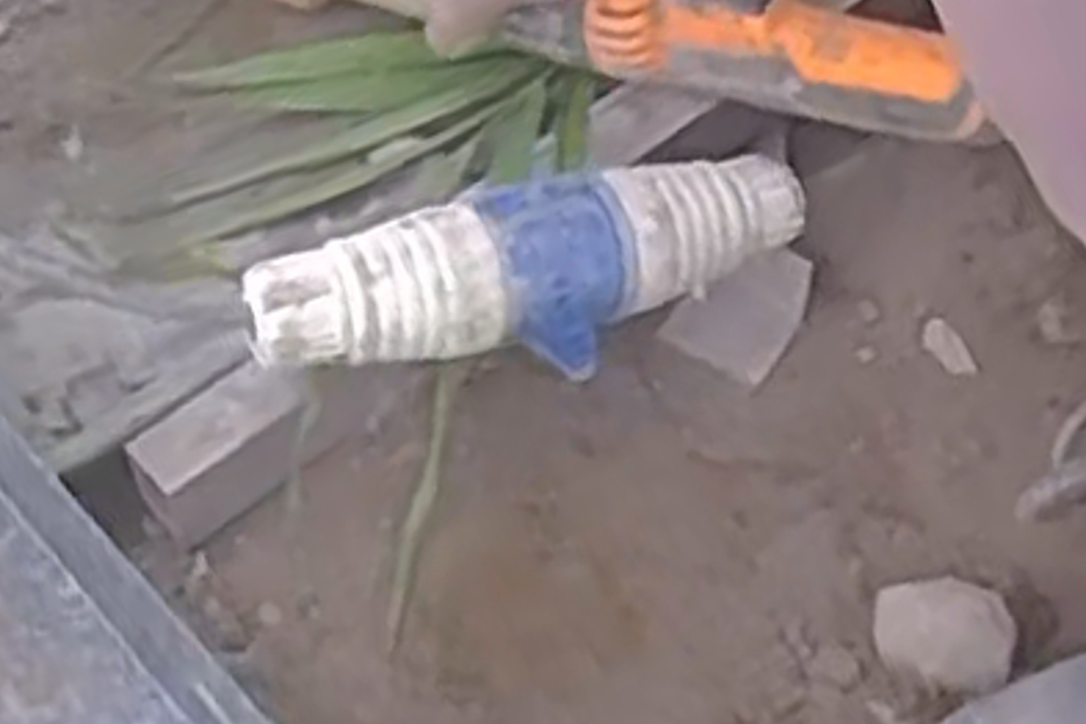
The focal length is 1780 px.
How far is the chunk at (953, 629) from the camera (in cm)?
58.5
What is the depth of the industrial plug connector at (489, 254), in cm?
58.2
